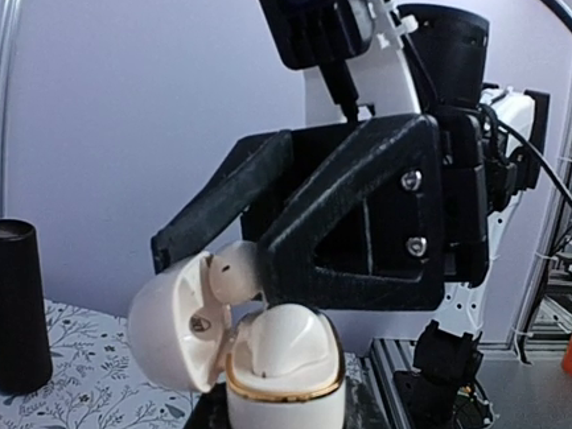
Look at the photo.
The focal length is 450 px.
From where the camera is, is the spot at pixel (x=371, y=301) the more distant one compared to the spot at pixel (x=20, y=7)?
A. Yes
B. No
B
The spot at pixel (x=365, y=54): less than 8 inches from camera?
A. Yes
B. No
A
What distance separates the spot at pixel (x=20, y=7) from the spot at pixel (x=371, y=301)?
A. 56.8 inches
B. 32.5 inches
B
need distance the spot at pixel (x=296, y=13) to the spot at pixel (x=336, y=275)
A. 0.9 inches
B. 1.9 inches
C. 3.8 inches
C
